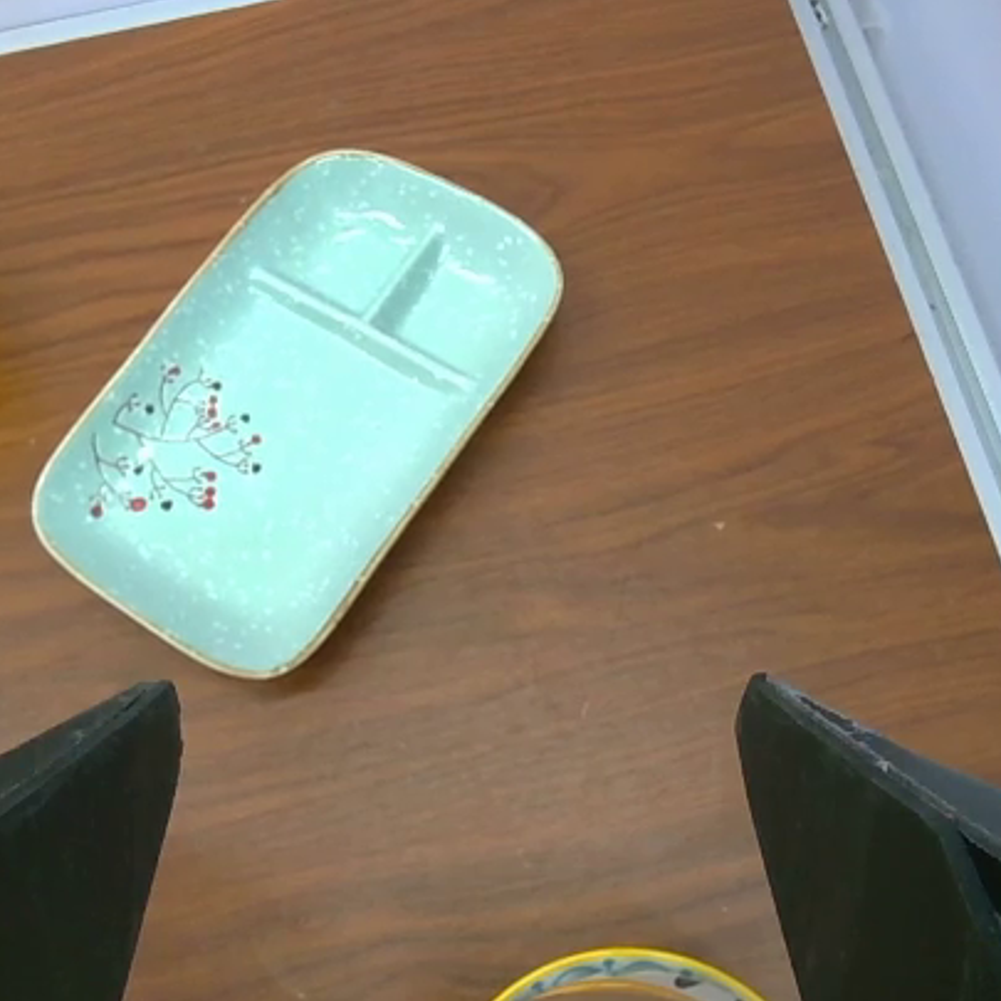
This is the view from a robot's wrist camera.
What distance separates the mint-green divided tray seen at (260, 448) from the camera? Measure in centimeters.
39.2 centimeters
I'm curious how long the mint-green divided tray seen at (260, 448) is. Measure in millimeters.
218 millimeters
